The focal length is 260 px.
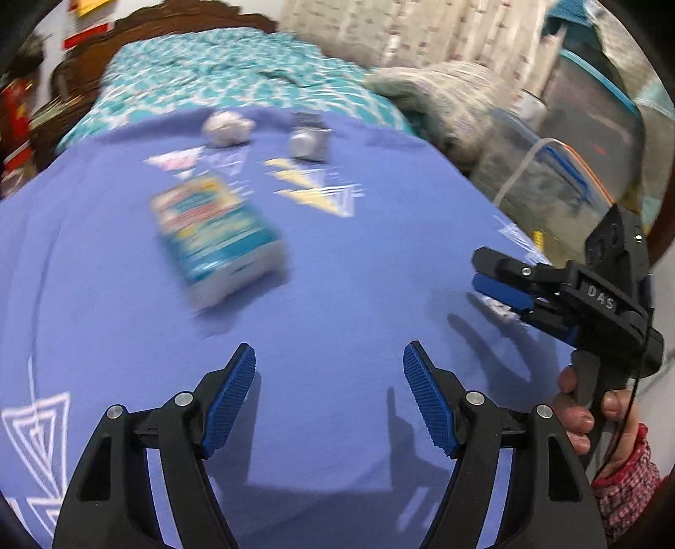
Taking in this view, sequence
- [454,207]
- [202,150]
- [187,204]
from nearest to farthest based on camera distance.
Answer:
[187,204]
[202,150]
[454,207]

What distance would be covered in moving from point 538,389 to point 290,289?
0.247 metres

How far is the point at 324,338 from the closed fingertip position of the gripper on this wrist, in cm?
2.9

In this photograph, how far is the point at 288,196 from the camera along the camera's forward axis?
24.7cm

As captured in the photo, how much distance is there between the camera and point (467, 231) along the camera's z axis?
0.303 m

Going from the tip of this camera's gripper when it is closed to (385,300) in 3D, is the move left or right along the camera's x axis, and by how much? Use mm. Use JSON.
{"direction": "right", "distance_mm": 41}

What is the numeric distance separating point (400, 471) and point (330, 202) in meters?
0.241

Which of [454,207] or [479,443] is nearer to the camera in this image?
[479,443]

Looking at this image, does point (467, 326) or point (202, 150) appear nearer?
point (467, 326)

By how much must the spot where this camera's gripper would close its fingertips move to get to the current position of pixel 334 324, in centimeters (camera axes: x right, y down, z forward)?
(0.3, -0.8, 3.7)

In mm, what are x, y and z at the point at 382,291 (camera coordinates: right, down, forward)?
(40, 5, 197)

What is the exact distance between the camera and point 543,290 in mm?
122

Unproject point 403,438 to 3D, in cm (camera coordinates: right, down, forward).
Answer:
(4.3, 9.1, 13.0)

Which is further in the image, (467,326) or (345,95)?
(345,95)

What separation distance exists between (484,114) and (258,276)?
0.740 m

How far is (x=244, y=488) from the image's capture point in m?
0.093

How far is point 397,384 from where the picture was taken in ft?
0.496

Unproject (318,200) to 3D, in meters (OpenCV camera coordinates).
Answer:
(-0.012, -0.085, 0.255)

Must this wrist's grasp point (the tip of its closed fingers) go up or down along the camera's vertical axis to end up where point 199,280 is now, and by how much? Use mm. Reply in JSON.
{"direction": "up", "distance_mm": 37}

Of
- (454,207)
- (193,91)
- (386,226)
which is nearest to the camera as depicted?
(386,226)

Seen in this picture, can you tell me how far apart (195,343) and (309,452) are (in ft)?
0.290

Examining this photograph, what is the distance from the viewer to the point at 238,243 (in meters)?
0.142

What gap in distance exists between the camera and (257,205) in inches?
8.95

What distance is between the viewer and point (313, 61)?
43.29 inches

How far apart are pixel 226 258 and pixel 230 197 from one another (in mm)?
60

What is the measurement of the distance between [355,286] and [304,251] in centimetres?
5.0

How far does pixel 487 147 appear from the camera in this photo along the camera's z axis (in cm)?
52.5
